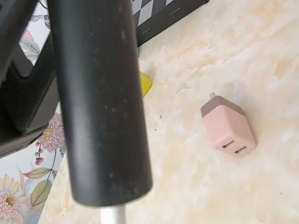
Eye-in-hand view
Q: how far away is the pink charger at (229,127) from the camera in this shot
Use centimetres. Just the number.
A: 26.8
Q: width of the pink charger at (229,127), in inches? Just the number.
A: 1.6
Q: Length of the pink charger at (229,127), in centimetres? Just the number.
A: 5.9
